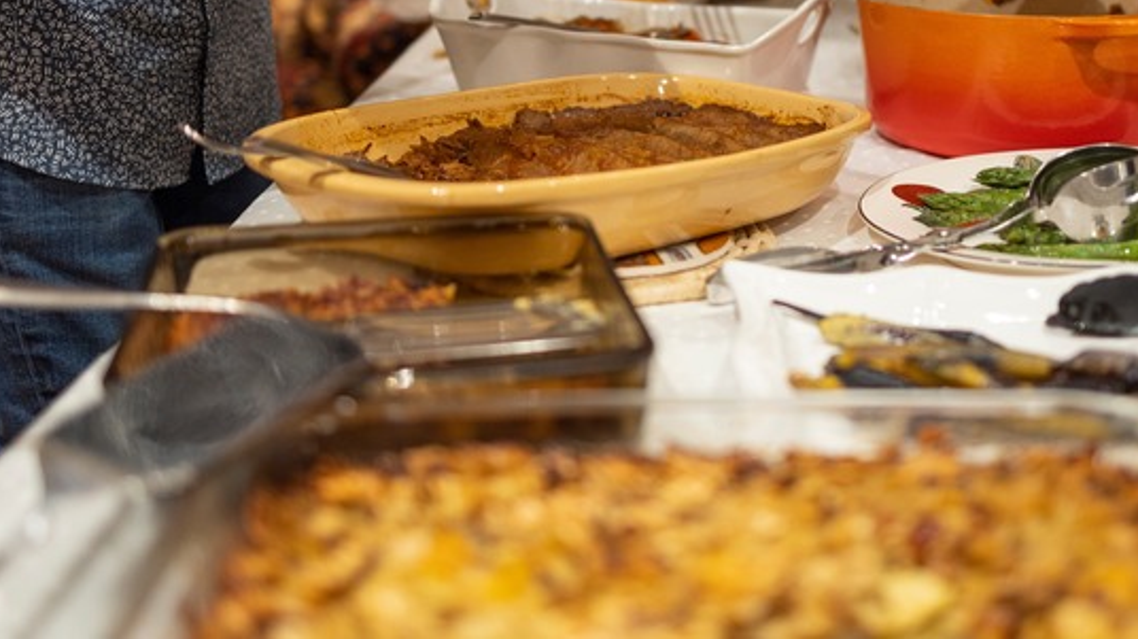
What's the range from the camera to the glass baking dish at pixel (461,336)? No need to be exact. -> 109 cm
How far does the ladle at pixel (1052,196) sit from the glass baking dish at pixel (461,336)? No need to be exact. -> 38 cm
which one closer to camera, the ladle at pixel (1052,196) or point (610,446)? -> Point (610,446)
